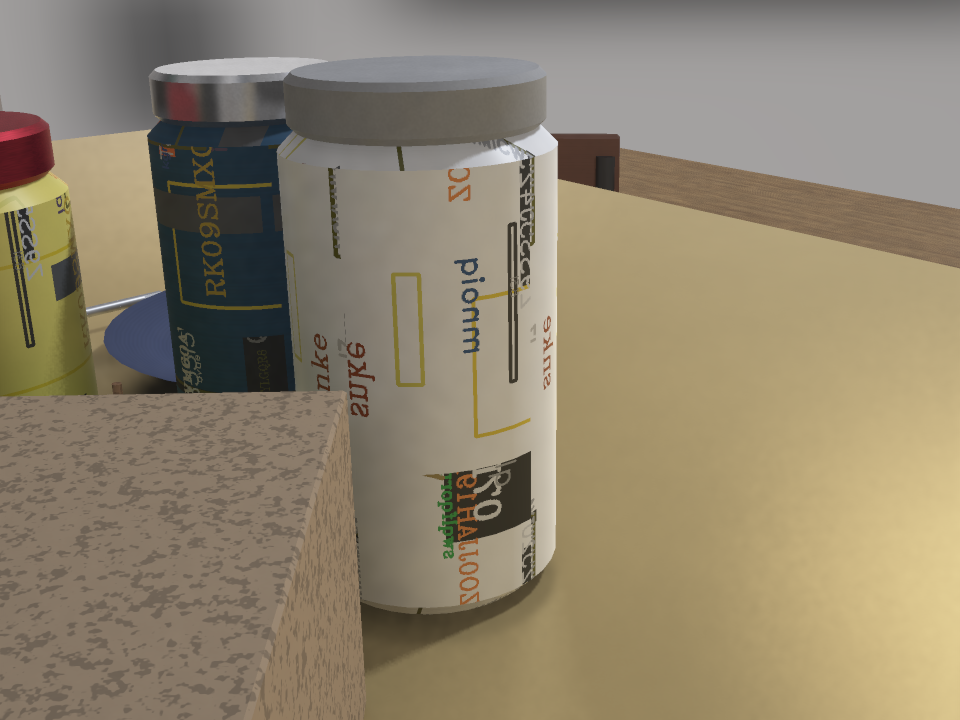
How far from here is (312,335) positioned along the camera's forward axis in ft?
0.982

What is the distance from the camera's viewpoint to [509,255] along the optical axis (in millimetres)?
287

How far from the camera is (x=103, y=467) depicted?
0.719ft

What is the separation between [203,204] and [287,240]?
0.055m

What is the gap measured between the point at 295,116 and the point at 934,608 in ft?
0.720

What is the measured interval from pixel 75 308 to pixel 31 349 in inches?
0.81

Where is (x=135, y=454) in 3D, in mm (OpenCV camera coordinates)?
(-68, 19, 224)

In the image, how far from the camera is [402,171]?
0.272m

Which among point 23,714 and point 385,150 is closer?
point 23,714

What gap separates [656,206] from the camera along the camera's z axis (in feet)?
2.615

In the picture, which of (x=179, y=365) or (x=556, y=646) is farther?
(x=179, y=365)

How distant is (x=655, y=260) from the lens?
0.665m

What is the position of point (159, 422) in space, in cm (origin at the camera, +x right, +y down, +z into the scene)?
(-6.7, 1.3, 23.9)

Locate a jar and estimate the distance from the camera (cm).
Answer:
(430, 312), 28.4 cm

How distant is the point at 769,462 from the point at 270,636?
278 millimetres

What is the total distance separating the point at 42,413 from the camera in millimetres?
245

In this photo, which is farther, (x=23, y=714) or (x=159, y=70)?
(x=159, y=70)

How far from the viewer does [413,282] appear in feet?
0.922
